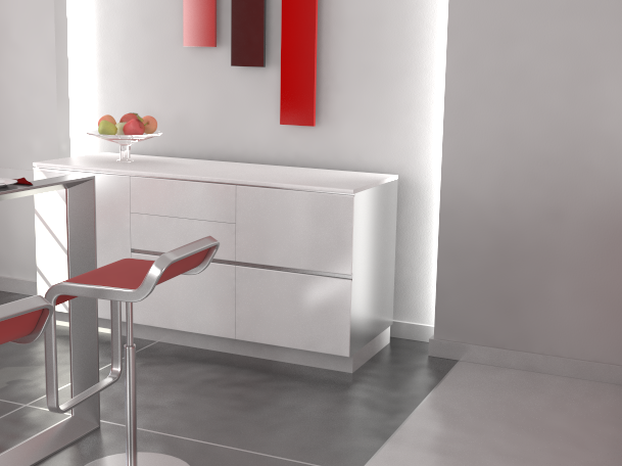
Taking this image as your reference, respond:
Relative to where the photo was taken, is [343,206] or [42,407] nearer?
[42,407]

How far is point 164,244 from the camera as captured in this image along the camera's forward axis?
4.54 meters

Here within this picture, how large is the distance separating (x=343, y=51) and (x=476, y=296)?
1440 mm

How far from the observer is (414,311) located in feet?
15.7

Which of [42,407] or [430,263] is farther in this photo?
[430,263]

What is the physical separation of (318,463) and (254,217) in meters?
1.36

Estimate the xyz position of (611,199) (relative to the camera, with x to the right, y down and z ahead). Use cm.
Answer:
(137, -15, 405)

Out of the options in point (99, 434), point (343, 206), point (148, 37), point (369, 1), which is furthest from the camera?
point (148, 37)

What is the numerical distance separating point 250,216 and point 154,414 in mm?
1045

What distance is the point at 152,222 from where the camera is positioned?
455cm

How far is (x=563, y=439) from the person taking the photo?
3551 millimetres

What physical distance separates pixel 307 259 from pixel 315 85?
3.40ft

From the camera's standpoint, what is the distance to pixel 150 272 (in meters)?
2.79

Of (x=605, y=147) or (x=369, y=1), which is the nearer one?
(x=605, y=147)

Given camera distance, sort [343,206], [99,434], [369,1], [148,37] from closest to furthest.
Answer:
[99,434], [343,206], [369,1], [148,37]

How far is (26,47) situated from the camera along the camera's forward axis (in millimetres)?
5282

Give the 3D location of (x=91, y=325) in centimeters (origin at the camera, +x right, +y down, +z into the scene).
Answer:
(-84, 36, 355)

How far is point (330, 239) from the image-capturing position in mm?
4151

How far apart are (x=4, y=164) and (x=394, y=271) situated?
8.05ft

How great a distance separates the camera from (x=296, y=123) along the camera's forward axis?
4.81 m

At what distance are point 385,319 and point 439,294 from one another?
33 cm

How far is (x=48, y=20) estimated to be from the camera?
5.18 meters

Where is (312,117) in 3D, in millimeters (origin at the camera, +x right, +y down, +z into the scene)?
(7, -612, 4770)
